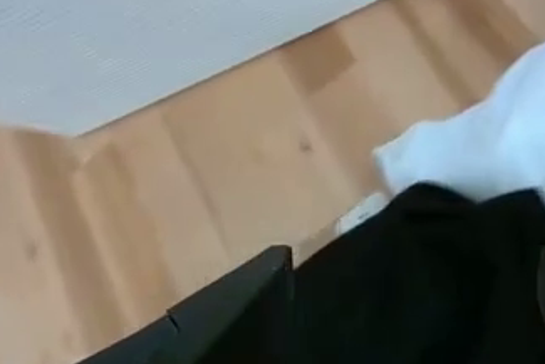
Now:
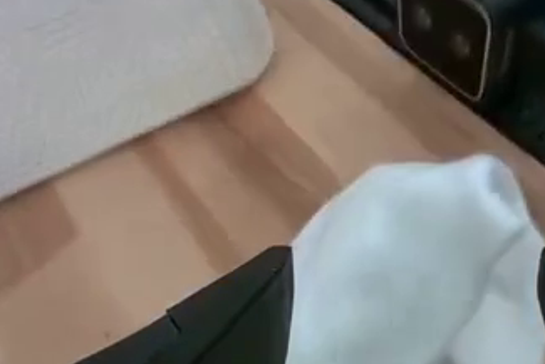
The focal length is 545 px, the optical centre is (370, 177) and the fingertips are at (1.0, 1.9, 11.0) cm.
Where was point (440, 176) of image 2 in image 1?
out of view
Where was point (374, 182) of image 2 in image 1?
out of view
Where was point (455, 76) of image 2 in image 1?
out of view
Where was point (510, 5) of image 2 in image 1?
out of view
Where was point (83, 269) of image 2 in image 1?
[361, 84]
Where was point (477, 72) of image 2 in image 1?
out of view
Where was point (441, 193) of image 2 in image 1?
out of view
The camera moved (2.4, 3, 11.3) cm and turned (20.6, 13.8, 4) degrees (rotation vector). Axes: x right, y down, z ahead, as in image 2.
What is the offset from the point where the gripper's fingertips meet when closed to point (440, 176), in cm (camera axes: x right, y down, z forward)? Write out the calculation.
In image 1: out of view, so can't triangulate
Depth ≈ 15.2 cm
Right of the camera = (x - centre x) · depth / focal length = (440 - 370) · 15.2 / 545 = 2.0 cm
Down from the camera = (y - centre y) · depth / focal length = (176 - 177) · 15.2 / 545 = 0.0 cm
From the fingertips = (right, down, depth) - fingertips = (2.0, 0.0, 15.2) - (1.0, 1.9, 11.0) = (1.0, -1.9, 4.2) cm
Between the fingers? no
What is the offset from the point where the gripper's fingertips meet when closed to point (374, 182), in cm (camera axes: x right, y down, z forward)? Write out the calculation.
In image 1: out of view, so can't triangulate
Depth ≈ 15.7 cm
Right of the camera = (x - centre x) · depth / focal length = (374 - 370) · 15.7 / 545 = 0.1 cm
Down from the camera = (y - centre y) · depth / focal length = (182 - 177) · 15.7 / 545 = 0.1 cm
From the fingertips = (right, down, depth) - fingertips = (0.1, 0.1, 15.7) - (1.0, 1.9, 11.0) = (-0.9, -1.8, 4.7) cm
Between the fingers? no
